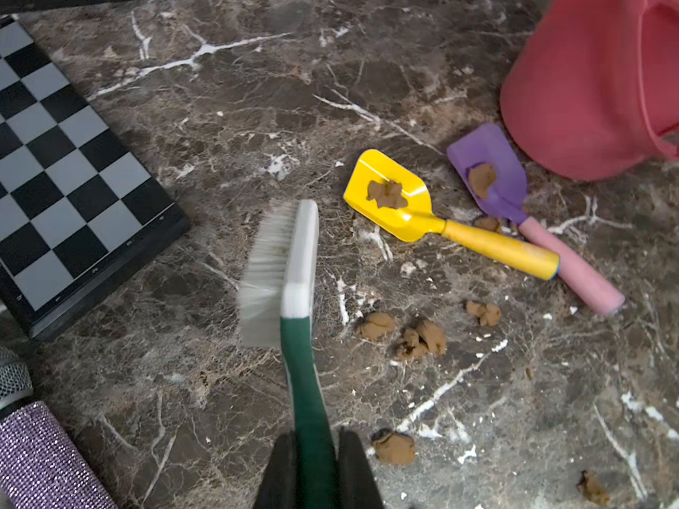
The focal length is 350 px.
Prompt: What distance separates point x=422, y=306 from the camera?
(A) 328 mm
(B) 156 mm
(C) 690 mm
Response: A

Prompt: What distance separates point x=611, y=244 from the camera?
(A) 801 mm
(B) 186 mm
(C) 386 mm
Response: C

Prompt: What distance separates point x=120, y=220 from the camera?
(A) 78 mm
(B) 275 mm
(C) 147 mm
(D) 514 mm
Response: B

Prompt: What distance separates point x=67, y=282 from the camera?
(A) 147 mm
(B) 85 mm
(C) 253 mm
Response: C

